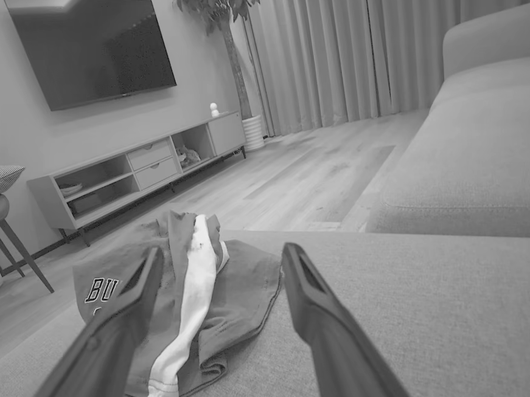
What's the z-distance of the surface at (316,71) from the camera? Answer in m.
About 3.50 metres.
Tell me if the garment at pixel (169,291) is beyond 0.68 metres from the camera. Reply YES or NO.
NO.
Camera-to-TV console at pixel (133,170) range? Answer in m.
About 2.05 metres.
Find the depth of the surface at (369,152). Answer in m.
About 2.20 metres.
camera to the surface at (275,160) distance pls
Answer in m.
About 2.73 metres.
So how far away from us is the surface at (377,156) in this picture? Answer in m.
About 2.05 metres.
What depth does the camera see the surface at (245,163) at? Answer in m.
About 2.88 metres.
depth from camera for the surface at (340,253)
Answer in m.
About 0.39 metres.
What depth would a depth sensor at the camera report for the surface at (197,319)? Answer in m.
About 0.26 metres.
